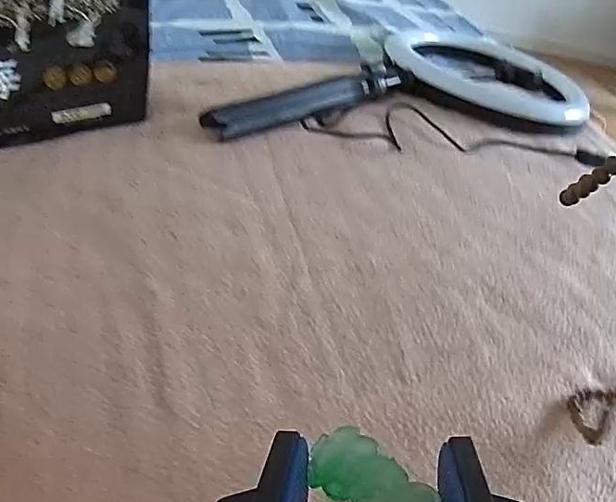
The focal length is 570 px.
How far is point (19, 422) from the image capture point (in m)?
0.237

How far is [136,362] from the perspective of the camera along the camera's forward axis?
0.276 metres

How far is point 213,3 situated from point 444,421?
0.693m

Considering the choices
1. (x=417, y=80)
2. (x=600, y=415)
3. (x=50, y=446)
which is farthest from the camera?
(x=417, y=80)

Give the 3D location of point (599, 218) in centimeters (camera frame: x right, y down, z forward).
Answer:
(24.9, -3.2, 44.8)

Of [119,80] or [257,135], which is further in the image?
[257,135]

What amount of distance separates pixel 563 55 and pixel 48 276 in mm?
2073

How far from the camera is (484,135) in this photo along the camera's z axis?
0.524 m

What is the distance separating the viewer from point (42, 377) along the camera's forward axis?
0.259 m

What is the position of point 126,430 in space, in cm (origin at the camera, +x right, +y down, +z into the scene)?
(-8.5, 8.0, 24.5)

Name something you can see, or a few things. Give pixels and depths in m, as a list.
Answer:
- green jade pendant [368, 478]: 0.107 m

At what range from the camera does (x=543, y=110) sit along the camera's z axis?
53.8cm

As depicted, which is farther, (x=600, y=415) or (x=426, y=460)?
(x=600, y=415)

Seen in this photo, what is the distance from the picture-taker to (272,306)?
1.042 feet

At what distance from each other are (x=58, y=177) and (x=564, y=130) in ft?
1.639

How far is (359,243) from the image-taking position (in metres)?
0.371

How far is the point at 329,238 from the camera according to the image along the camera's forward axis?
0.371m

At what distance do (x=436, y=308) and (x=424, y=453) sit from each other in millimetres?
101
